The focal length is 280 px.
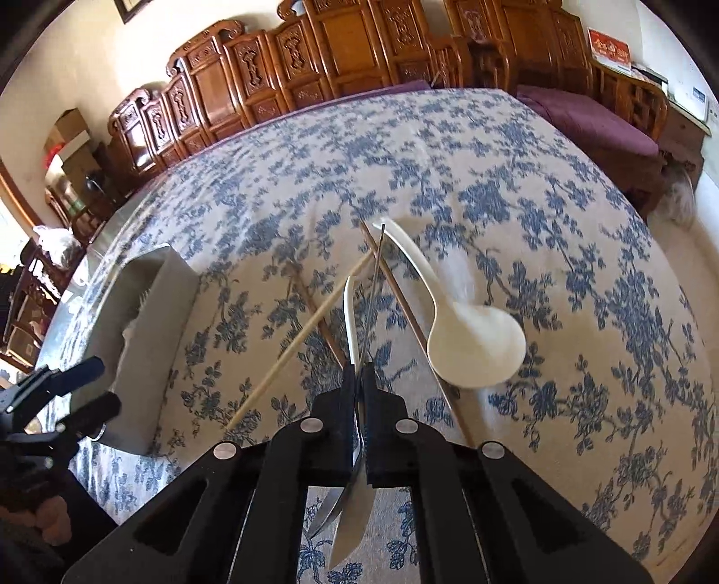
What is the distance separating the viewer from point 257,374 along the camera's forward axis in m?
0.186

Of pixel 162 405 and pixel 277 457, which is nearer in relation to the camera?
pixel 277 457

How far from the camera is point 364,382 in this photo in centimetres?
10.7

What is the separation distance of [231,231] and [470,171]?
11.31 inches

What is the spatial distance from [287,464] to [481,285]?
0.553 feet

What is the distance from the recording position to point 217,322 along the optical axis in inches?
8.83

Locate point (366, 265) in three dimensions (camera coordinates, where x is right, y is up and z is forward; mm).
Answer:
(7, 30, 218)

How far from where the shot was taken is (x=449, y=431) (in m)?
0.135

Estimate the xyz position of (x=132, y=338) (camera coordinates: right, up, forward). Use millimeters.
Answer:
(-186, -29, 171)

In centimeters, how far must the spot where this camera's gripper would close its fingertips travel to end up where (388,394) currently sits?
3.1

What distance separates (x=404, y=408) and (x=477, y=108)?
20.18 inches

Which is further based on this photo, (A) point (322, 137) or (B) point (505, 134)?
(A) point (322, 137)

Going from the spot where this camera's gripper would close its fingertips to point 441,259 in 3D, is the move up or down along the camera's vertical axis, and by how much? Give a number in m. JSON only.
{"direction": "up", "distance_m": 0.070}

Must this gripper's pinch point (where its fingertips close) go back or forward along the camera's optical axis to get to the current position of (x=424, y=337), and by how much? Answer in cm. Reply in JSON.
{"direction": "forward", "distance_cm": 4.2}

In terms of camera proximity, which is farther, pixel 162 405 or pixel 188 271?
pixel 188 271

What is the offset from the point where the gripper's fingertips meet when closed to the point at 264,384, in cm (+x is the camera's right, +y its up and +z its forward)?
(-6.5, -1.9, 4.7)

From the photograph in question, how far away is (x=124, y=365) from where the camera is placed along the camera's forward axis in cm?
15.8

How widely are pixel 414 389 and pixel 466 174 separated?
0.757 feet

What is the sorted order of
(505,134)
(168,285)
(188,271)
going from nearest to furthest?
(168,285), (188,271), (505,134)

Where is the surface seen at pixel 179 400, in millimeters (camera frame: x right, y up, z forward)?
(-151, -83, 189)

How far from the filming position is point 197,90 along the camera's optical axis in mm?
938

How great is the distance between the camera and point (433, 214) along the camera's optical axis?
0.233 meters

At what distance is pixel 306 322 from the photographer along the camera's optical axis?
0.201m

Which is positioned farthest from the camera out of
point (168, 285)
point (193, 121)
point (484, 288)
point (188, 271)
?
point (193, 121)

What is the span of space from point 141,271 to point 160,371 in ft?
0.506

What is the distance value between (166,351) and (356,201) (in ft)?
0.779

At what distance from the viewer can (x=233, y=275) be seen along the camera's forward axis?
0.838ft
